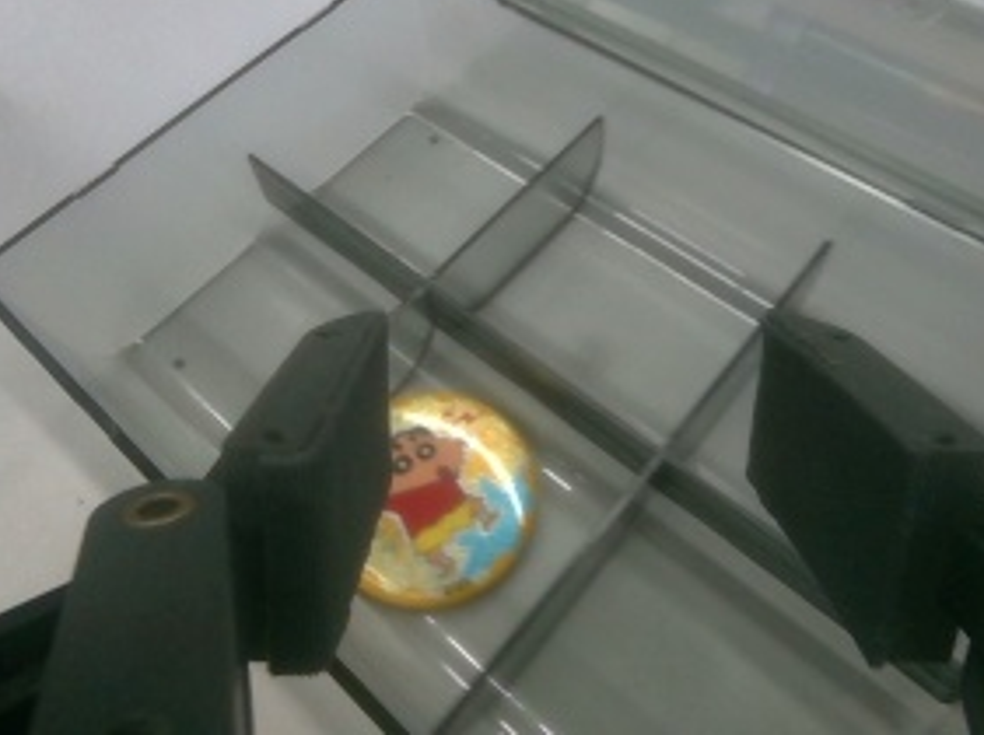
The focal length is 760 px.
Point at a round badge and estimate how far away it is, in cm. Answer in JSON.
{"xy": [453, 530], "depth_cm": 15.0}
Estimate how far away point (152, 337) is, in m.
0.188
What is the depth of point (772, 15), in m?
0.231
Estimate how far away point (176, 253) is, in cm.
18.1
